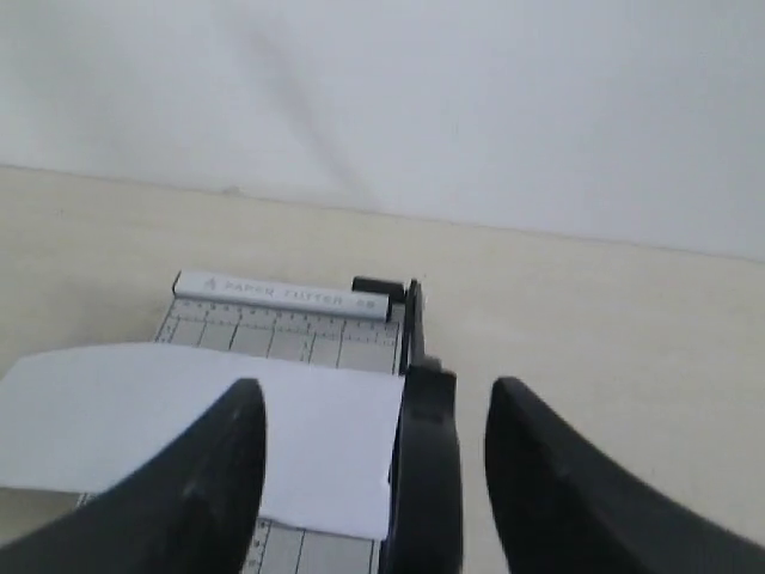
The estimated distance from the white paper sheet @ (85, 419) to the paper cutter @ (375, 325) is 0.203 m.
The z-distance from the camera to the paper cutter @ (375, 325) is 0.441 m.
